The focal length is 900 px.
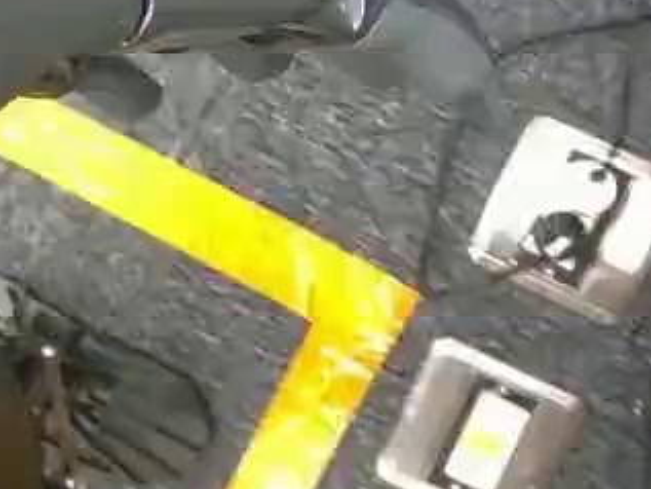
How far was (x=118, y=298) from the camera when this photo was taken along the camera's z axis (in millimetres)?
708

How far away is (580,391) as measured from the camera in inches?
25.78

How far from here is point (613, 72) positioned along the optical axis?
2.123 feet

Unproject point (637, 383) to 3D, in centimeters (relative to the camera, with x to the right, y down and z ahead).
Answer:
(22.1, 9.9, 64.8)

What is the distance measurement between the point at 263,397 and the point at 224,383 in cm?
3.3

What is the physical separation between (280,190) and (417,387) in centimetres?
18.2

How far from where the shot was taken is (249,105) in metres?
0.69

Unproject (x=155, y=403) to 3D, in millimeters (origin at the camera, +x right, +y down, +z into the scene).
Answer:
(-134, 125, 690)

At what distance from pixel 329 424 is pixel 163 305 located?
16.0cm

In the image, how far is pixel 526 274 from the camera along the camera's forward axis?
0.66 m

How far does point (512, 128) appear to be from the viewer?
65.9 cm

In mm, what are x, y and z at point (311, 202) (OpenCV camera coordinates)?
(-12, -32, 685)

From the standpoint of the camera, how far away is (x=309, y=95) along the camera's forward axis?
68.4 cm

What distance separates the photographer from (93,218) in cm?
71.2

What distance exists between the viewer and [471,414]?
2.185 ft

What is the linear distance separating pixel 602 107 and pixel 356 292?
0.22m

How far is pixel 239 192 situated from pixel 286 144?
0.05 meters

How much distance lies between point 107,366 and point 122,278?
72 millimetres
